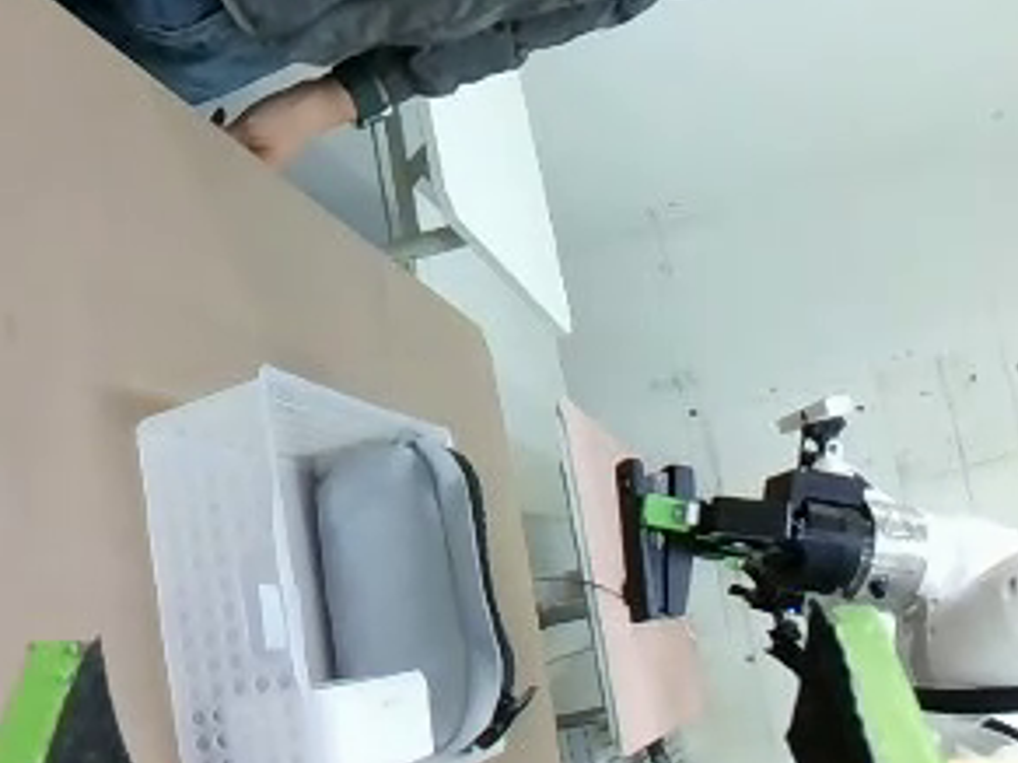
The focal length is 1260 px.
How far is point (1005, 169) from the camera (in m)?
3.573
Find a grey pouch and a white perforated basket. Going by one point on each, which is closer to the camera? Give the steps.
Grey pouch: pixel (397, 502), depth ≈ 72.3 cm
White perforated basket: pixel (232, 460), depth ≈ 57.2 cm
Comparison: 57.2 < 72.3
Answer: white perforated basket
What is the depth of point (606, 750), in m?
2.049
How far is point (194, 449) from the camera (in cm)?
58.3
